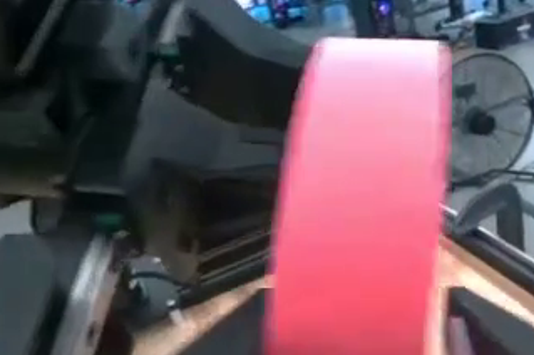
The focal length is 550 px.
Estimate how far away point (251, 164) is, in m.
0.15
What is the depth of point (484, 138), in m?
2.27
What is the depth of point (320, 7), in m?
5.57
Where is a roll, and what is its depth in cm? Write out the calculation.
Pixel: (352, 164)
Edge pixels: (273, 273), (433, 283)
Span in the image = sqrt((433 - 273)**2 + (283 - 273)**2) = 160 px
Physical span ~ 2.7 cm
Depth = focal length * physical span / span in the image = 550 * 2.7 / 160 = 9.3 cm
